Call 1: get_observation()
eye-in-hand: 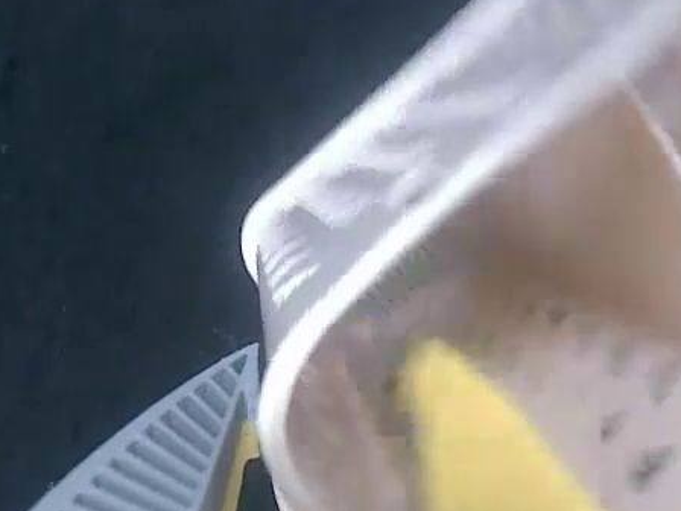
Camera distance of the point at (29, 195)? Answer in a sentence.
I'd estimate 22.4 cm.
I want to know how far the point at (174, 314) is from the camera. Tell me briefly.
Estimated at 23.5 cm.
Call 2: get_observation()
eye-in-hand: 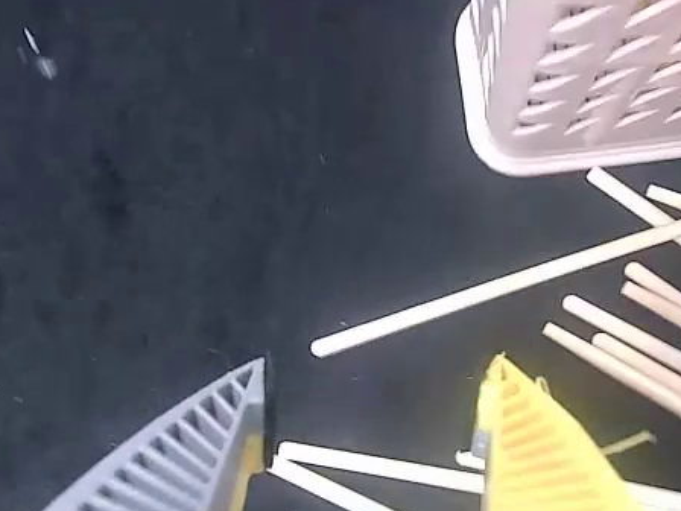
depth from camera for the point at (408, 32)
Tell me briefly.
About 26.7 cm.
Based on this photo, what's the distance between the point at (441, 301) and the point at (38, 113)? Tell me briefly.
Approximately 17.3 cm.
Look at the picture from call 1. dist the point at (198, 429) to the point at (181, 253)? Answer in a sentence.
I'd say 13.4 cm.
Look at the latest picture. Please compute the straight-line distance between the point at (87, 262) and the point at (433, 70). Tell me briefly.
About 14.8 cm, straight-line.
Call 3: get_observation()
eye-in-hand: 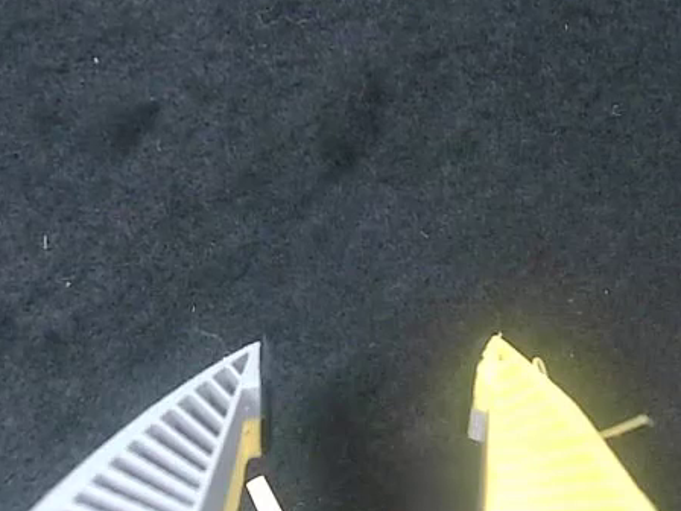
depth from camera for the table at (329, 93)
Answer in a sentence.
The depth is 18.2 cm.
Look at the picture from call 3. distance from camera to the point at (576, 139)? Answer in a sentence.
I'd estimate 19.1 cm.
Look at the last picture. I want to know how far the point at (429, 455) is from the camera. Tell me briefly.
Somewhere near 16.7 cm.
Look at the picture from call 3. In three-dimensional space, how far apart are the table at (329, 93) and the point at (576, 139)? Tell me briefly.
~6.9 cm
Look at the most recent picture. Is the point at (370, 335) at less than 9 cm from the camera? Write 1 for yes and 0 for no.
0
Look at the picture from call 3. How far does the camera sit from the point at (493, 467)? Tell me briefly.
10.1 cm from the camera.
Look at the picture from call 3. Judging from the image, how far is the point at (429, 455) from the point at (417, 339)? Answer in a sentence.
I'd say 2.8 cm.
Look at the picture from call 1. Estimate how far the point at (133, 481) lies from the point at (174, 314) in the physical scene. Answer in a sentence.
I get 14.4 cm.
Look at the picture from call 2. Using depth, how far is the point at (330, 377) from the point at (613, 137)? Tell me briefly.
12.5 cm or so.
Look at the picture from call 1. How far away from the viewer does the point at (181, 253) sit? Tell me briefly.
23.4 cm from the camera.
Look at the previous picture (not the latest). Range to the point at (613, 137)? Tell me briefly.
Roughly 23.4 cm from the viewpoint.
